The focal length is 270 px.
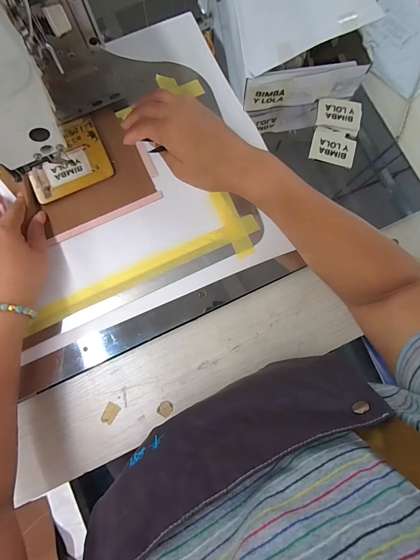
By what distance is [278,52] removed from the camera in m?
0.323

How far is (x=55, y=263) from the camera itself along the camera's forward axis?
0.355 meters

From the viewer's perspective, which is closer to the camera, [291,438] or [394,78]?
[291,438]

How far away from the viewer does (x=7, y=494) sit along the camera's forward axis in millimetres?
284

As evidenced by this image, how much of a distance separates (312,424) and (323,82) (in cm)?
39.6

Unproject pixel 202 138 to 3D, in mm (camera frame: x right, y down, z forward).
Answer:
(-7, -141, 273)

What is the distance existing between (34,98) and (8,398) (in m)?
0.290

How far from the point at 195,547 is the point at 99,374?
22.7cm

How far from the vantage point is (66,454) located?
0.348 meters

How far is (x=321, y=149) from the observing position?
0.376m

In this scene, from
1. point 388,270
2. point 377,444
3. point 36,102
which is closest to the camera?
point 377,444

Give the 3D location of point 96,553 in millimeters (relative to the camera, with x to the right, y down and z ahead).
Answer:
(-84, 203, 204)

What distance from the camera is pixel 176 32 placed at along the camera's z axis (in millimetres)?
403

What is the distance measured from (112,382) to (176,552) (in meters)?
0.209

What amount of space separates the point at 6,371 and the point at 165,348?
6.71 inches

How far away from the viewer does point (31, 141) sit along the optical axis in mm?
267

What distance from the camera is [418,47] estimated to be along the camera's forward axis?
1.360ft

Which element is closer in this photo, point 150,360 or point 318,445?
point 318,445

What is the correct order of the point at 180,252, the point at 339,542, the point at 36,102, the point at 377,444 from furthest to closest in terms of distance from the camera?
the point at 180,252, the point at 36,102, the point at 377,444, the point at 339,542

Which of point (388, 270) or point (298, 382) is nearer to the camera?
point (298, 382)

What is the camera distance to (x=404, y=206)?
0.364 meters

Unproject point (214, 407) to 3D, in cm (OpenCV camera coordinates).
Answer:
(0.4, 12.6, 27.1)

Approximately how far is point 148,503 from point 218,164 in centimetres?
30.4
